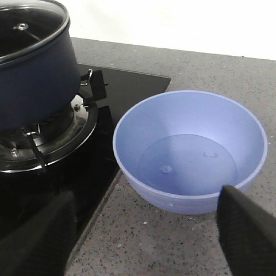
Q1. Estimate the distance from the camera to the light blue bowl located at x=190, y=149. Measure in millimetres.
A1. Around 334 millimeters

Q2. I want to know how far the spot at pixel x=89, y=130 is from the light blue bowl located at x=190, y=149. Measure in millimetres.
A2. Around 139 millimeters

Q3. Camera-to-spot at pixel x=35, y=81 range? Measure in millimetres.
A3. Around 295 millimeters

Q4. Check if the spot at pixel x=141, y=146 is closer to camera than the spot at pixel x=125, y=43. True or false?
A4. True

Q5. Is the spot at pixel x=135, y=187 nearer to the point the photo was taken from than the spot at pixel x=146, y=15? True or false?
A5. True

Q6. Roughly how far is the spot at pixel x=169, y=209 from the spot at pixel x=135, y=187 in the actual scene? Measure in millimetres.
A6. Around 36 millimeters

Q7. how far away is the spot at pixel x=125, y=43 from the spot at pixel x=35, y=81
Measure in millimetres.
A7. Around 327 millimeters

